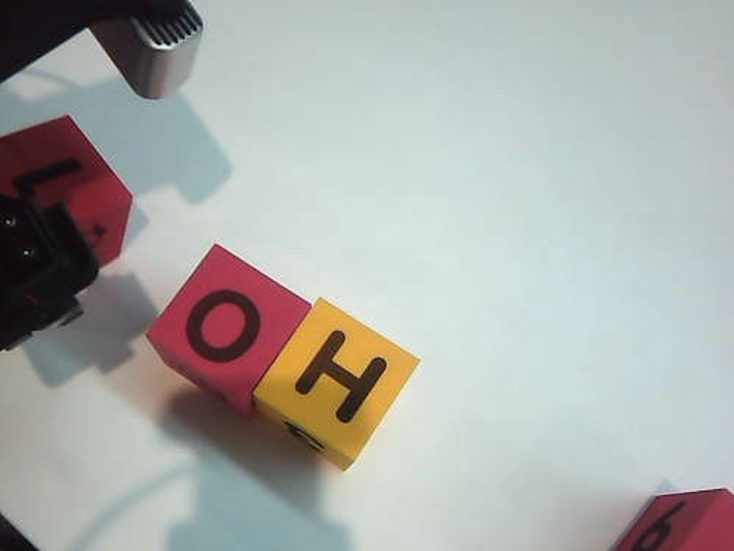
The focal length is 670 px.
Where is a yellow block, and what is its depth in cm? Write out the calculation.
Location: (334, 380)
Edges: (297, 435), (369, 328)
Span in the image = sqrt((369 - 297)^2 + (435 - 328)^2) = 129 px
True span ≈ 5.3 cm
Distance from the camera = focal length * true span / span in the image = 670 * 5.3 / 129 = 27.5 cm
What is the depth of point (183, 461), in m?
0.31
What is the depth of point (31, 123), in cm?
36.2
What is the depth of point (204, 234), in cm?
34.5
